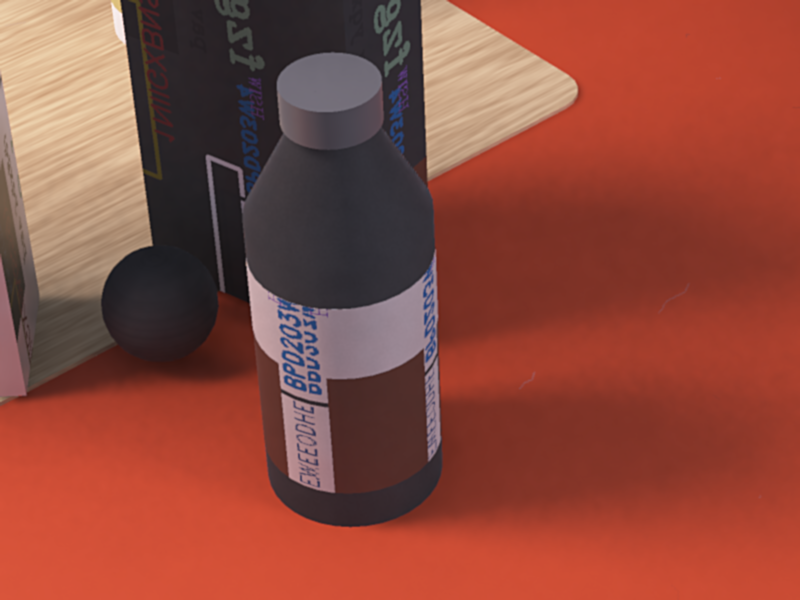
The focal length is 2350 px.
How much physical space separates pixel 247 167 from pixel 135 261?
0.049 m

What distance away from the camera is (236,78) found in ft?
2.511

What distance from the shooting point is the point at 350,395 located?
0.709m

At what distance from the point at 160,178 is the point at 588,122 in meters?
0.183

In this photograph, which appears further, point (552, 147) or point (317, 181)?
point (552, 147)

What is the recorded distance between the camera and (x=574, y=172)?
34.86 inches

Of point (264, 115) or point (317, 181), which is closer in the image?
point (317, 181)

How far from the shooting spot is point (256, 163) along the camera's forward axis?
2.570 ft

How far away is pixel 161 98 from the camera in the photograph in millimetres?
794

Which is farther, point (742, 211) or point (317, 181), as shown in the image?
point (742, 211)

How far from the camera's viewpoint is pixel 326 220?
675 mm

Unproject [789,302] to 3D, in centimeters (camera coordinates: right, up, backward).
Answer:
(13.6, -0.1, -82.2)

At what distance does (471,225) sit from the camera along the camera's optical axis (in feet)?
2.831

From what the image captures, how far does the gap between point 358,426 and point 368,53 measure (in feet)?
0.387

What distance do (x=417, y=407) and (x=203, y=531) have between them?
8.1cm

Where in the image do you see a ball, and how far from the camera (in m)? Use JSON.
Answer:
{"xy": [159, 303], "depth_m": 0.781}

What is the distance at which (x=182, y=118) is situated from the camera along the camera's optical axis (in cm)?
79.3

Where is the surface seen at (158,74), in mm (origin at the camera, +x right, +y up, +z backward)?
(-81, 76, -788)
